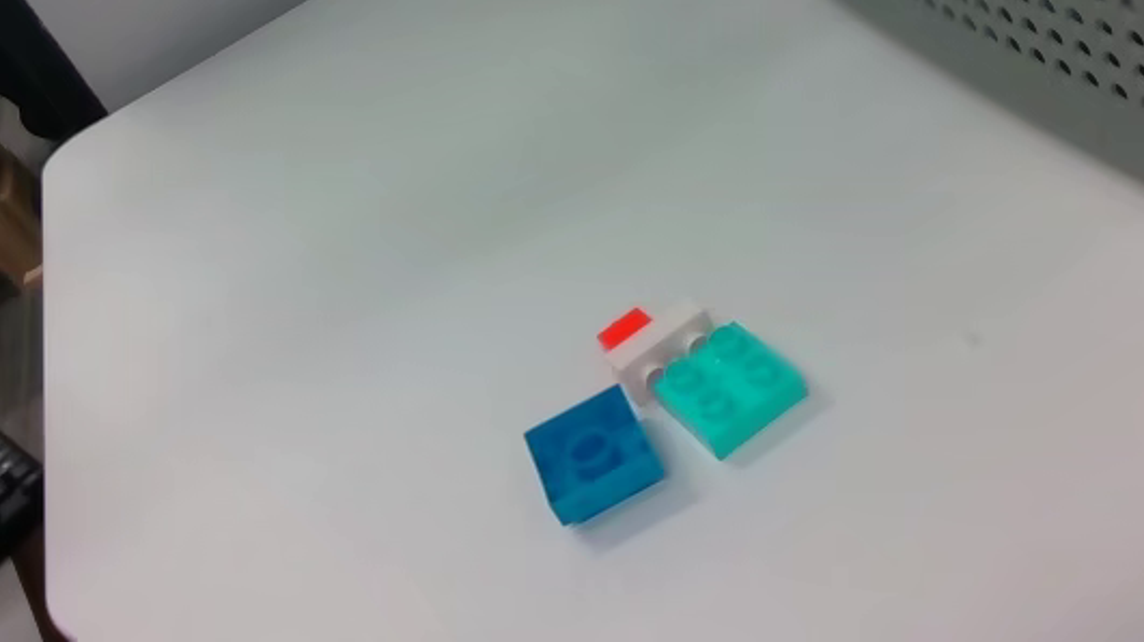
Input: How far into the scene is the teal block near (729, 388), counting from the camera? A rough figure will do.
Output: approx. 14 inches
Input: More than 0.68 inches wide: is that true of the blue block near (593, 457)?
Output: yes
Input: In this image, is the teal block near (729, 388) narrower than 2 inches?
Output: yes
